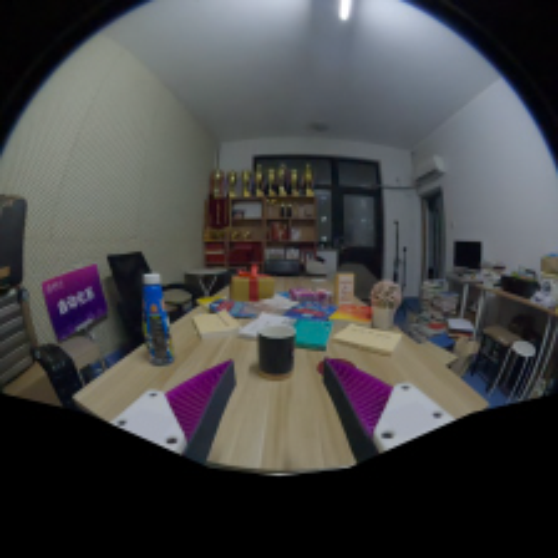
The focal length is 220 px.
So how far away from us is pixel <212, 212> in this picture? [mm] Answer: The depth of pixel <212, 212> is 3408 mm.
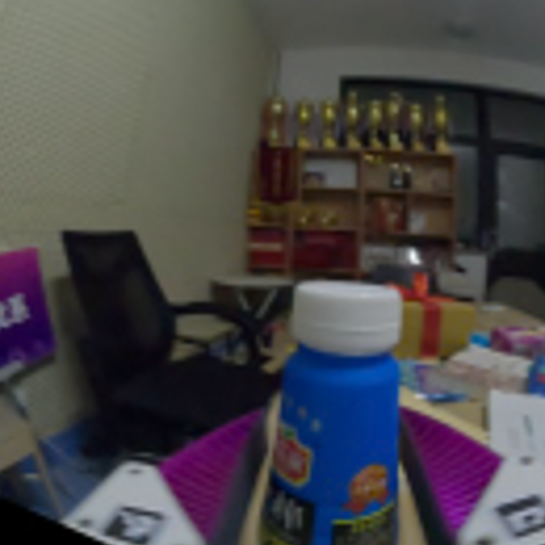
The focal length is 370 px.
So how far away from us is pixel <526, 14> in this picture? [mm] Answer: The depth of pixel <526, 14> is 1929 mm.
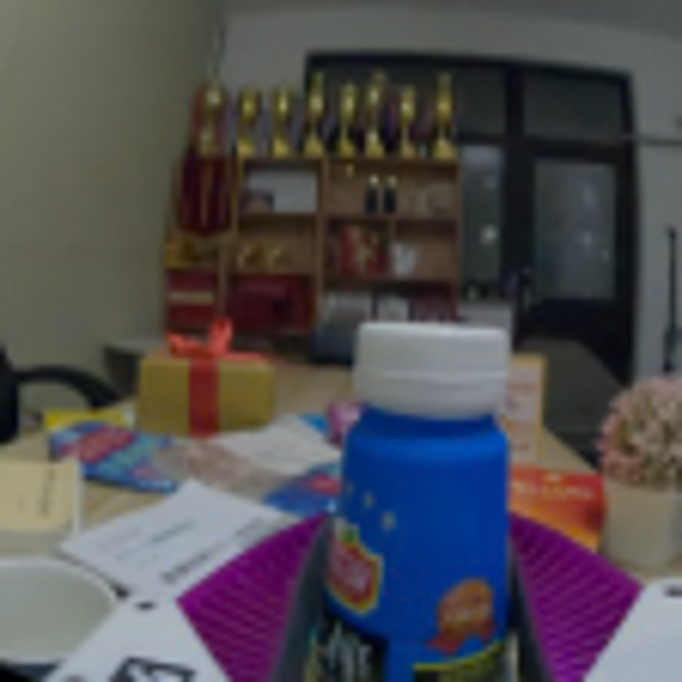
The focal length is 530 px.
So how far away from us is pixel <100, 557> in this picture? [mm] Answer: The depth of pixel <100, 557> is 364 mm.
